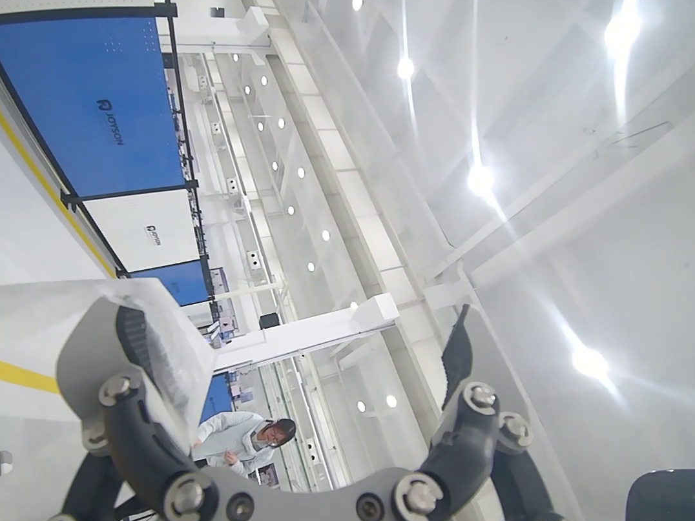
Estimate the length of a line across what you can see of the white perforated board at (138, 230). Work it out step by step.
Real size: about 88.1 cm
Edges: (105, 237), (192, 221)
Apparent size = sqrt((192 - 105)^2 + (237 - 221)^2) = 88 px
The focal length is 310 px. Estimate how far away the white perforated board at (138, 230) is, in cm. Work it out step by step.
Distance from the camera = focal length * real size / apparent size = 310 * 88.1 / 88 = 310.4 cm
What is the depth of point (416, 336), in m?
5.382
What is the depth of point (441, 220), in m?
5.220
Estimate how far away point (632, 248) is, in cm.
316.9
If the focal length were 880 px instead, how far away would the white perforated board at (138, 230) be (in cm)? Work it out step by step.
Distance from the camera = focal length * real size / apparent size = 880 * 88.1 / 88 = 881.0 cm
